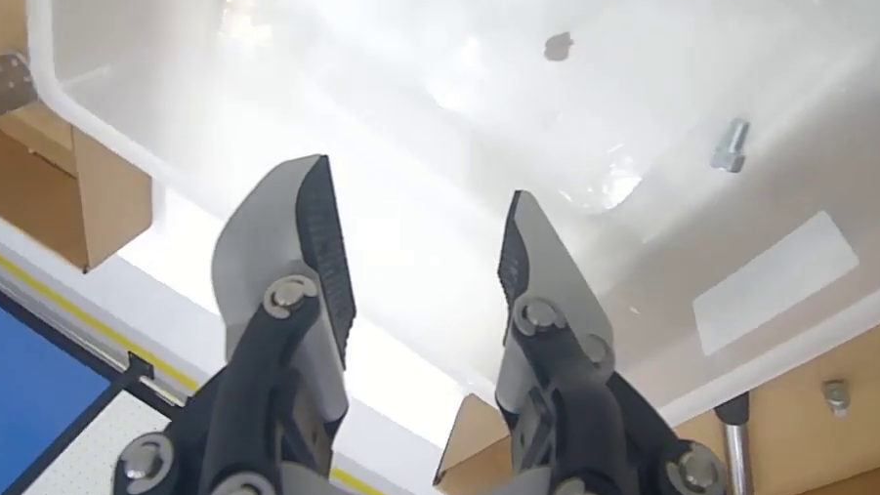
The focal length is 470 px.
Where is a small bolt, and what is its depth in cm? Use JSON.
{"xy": [732, 144], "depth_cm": 19.8}
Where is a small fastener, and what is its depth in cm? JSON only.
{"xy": [834, 394], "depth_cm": 22.7}
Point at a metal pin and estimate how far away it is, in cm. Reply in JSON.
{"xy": [739, 458], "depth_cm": 26.7}
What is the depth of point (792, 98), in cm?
18.1
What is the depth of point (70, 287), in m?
1.668
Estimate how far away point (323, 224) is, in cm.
11.9
